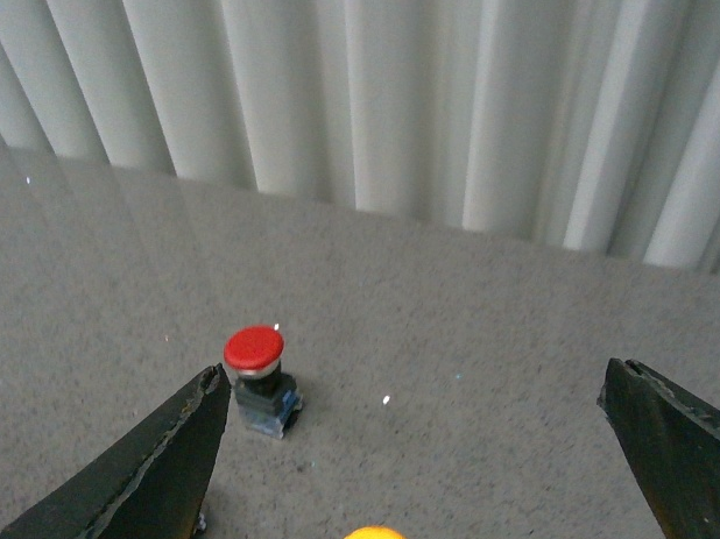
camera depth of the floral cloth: Floral cloth not visible
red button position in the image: 254,349
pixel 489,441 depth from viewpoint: 31.8 centimetres
